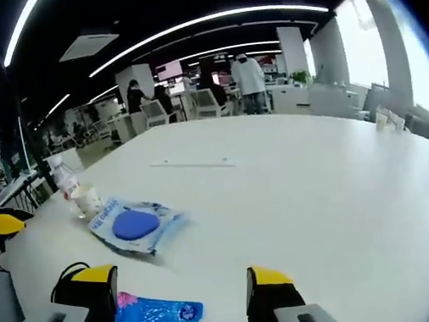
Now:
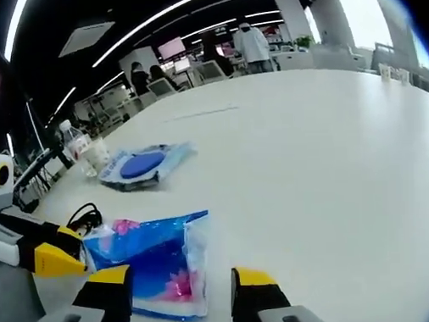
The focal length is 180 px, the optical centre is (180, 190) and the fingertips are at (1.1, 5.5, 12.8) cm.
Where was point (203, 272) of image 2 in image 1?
out of view
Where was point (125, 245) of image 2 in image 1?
[125, 321]
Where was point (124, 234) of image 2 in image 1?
[123, 307]
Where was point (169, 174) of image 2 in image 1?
[164, 247]
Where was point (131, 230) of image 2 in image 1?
[130, 306]
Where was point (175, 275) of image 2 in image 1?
out of view
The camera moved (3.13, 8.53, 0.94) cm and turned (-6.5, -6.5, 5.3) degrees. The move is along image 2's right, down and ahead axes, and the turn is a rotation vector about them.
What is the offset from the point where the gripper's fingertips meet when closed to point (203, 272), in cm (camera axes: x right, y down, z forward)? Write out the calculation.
Match in image 1: out of view, so can't triangulate
Depth by eye ~ 13.2 cm
Right of the camera ~ 1.9 cm
Down from the camera ~ 6.5 cm
Offset = (right, down, depth) - fingertips = (1.9, 6.5, 13.2) - (1.1, 5.5, 12.8) = (0.8, 1.0, 0.4) cm
Between the fingers? yes
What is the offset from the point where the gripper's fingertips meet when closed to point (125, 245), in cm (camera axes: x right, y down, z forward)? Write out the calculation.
Match in image 1: (125, 321)
Lens distortion: too large to triangulate
Depth by eye ~ 16.7 cm
Right of the camera ~ -5.4 cm
Down from the camera ~ 5.4 cm
Offset = (right, down, depth) - fingertips = (-5.4, 5.4, 16.7) - (1.1, 5.5, 12.8) = (-6.5, -0.1, 3.9) cm
Between the fingers? no
